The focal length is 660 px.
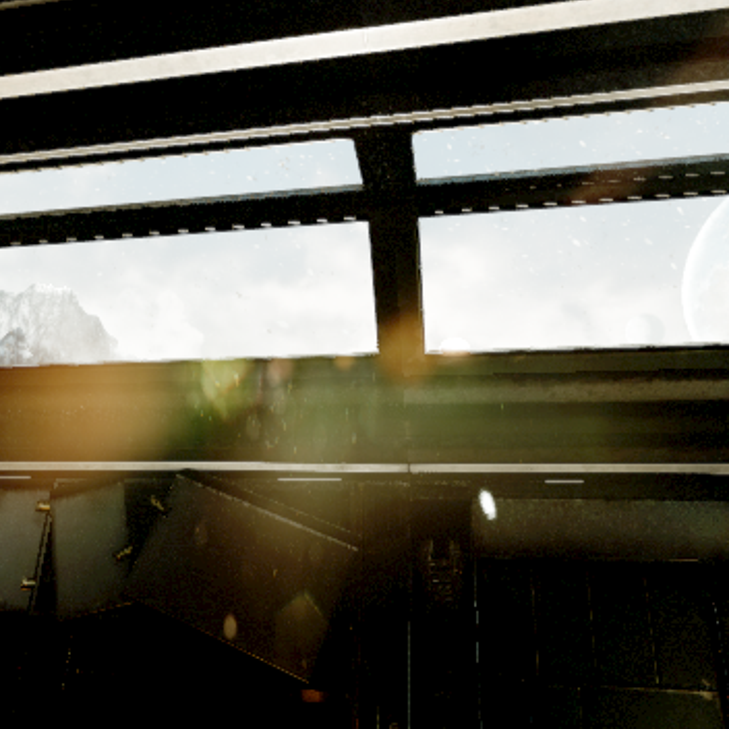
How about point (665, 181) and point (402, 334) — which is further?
point (402, 334)

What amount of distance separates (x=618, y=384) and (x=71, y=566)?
262 cm

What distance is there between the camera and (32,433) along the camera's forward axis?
321 cm

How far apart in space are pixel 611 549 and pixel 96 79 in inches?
104

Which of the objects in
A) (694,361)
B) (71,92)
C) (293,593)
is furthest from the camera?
(293,593)

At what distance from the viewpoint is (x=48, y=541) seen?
320cm

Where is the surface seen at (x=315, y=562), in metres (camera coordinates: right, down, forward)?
(-0.23, 0.88, 2.94)

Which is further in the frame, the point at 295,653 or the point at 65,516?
the point at 65,516

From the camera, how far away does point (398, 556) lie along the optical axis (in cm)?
295

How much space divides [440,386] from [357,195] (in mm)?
878

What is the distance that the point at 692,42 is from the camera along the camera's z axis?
74.7 inches

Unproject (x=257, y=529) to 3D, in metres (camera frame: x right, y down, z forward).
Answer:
(-0.50, 0.76, 3.03)

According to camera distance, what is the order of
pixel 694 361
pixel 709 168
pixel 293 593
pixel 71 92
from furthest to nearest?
pixel 293 593
pixel 694 361
pixel 709 168
pixel 71 92

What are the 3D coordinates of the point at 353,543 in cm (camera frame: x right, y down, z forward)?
(-6, 80, 295)

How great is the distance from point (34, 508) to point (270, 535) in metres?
1.27

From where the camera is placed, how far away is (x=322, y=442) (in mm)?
3043

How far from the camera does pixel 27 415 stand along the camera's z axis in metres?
3.17

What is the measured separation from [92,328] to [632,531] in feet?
192

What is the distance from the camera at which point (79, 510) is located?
10.5 feet

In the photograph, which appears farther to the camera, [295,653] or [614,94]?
[295,653]

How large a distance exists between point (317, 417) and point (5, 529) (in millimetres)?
1732

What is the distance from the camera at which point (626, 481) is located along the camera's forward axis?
2949 millimetres

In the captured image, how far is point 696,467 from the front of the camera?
9.46 feet
